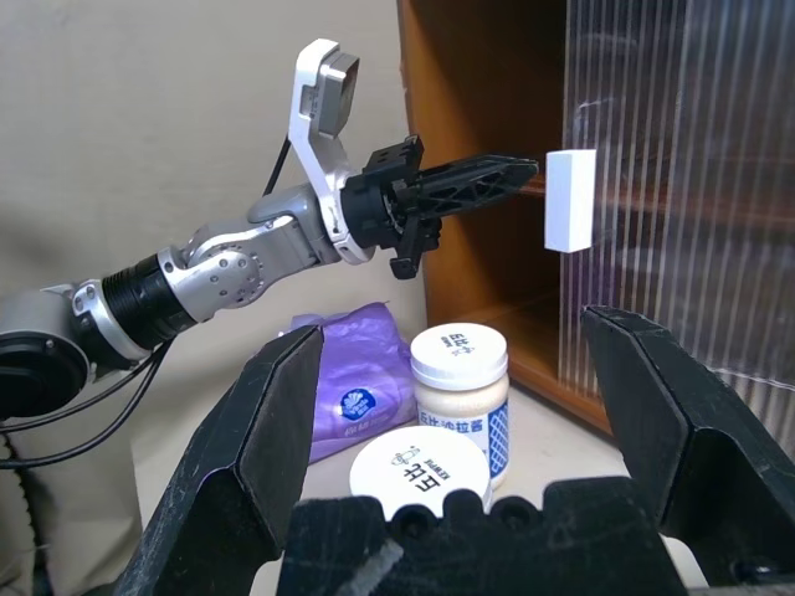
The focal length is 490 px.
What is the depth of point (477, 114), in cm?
42.3
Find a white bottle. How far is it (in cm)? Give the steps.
Pixel: (460, 359)
Edges: (419, 408), (507, 403)
Size in pixels = √((507 - 419)² + (408 - 403)²) = 88 px
Real size ≈ 4.9 cm
Distance from the camera = focal length · real size / size in pixels = 490 · 4.9 / 88 = 27.3 cm
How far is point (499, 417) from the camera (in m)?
0.272
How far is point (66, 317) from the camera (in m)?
0.283
